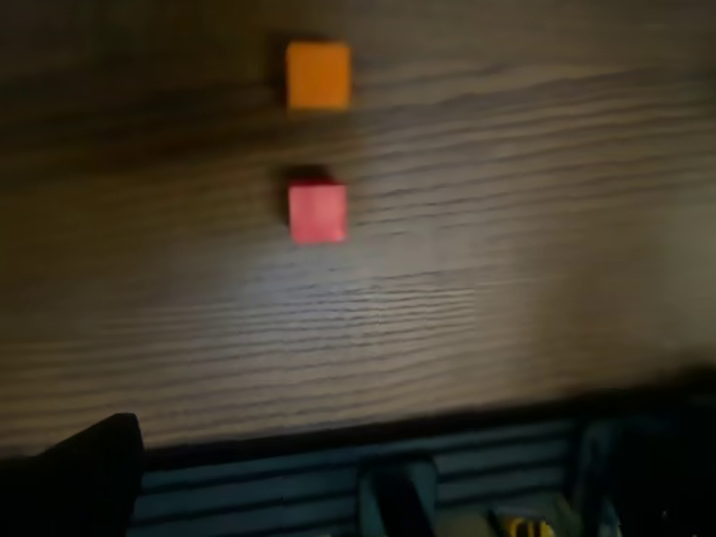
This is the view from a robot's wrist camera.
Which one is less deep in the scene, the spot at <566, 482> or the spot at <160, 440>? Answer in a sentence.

I'd say the spot at <160, 440>.

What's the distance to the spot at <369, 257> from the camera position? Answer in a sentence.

The depth is 10.3 in.

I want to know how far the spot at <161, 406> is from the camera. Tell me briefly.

About 10.3 in.

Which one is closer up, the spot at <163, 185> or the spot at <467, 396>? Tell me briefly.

The spot at <163, 185>, I think.

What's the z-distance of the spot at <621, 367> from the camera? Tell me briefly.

About 12.5 in from the camera.

